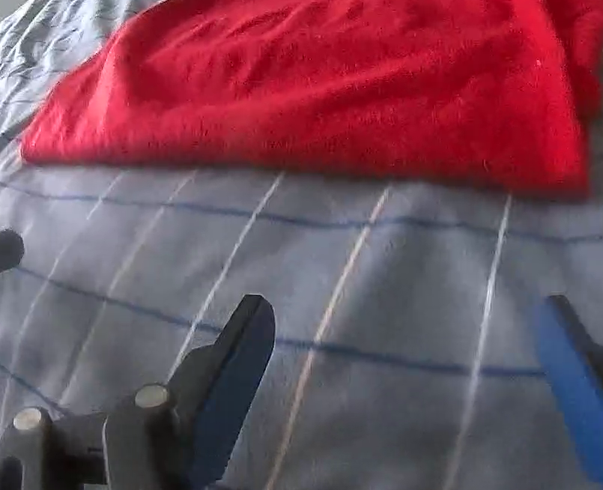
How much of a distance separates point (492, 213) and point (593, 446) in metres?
0.106

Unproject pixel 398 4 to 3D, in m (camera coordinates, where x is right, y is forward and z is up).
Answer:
(0.054, 0.246, 0.144)

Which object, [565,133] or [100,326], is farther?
[100,326]

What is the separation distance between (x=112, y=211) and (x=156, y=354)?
93 mm

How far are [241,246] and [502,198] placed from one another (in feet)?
0.340

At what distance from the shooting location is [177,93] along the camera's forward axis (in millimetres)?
250

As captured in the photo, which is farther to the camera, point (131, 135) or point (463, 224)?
point (131, 135)

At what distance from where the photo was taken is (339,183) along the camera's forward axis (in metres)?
0.190

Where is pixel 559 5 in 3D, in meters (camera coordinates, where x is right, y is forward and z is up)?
(0.146, 0.212, 0.139)

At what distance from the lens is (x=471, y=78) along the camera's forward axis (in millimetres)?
189

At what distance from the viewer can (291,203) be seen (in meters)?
0.191

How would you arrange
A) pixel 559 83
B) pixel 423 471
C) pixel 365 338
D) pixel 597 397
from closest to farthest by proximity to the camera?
1. pixel 597 397
2. pixel 423 471
3. pixel 365 338
4. pixel 559 83

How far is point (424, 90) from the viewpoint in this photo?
190 millimetres

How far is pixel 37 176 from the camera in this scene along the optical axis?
11.19 inches

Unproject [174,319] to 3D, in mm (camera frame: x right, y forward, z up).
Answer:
(-50, 174, -29)

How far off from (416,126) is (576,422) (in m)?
0.132

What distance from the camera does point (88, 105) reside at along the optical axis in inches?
11.15

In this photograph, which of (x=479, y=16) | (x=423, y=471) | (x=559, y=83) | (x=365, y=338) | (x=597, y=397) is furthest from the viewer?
(x=479, y=16)

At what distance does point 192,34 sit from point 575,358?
306 millimetres

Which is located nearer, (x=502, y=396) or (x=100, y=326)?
(x=502, y=396)

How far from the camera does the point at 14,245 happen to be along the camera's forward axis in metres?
0.207

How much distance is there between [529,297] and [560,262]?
0.018m

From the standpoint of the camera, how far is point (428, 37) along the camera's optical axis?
0.216 meters
